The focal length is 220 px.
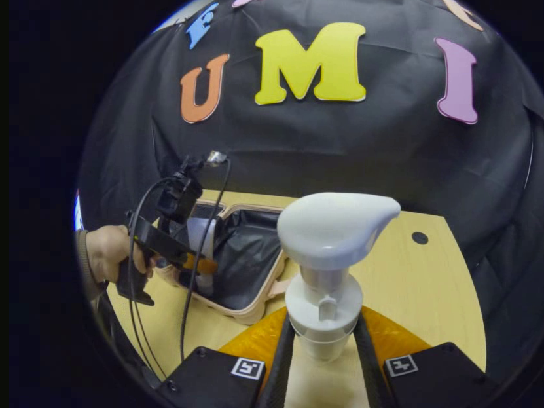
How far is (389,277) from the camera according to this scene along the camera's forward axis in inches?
15.76

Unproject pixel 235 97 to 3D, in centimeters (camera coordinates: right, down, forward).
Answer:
(-15.8, -46.1, 72.2)

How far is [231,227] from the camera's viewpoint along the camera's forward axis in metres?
0.616

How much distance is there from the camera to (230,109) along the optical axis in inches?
29.66

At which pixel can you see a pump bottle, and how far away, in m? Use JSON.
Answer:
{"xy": [326, 266], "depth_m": 0.073}

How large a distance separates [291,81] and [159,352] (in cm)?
90.6

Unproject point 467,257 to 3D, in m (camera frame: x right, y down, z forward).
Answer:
(0.857, 0.240, 0.630)

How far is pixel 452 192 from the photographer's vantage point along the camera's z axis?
0.549 m

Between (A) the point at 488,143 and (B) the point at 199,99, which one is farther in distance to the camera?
(B) the point at 199,99

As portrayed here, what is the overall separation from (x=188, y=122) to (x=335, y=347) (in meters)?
1.021

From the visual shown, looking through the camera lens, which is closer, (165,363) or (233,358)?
(233,358)

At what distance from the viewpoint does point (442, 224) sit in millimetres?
535

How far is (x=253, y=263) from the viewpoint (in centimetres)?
48.2

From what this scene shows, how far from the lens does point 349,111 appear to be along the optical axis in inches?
22.79

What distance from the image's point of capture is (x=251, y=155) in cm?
80.2

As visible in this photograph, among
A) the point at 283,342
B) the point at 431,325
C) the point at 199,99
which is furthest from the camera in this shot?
the point at 199,99

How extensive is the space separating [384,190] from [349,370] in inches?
24.70

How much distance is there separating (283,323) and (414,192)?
27.73 inches
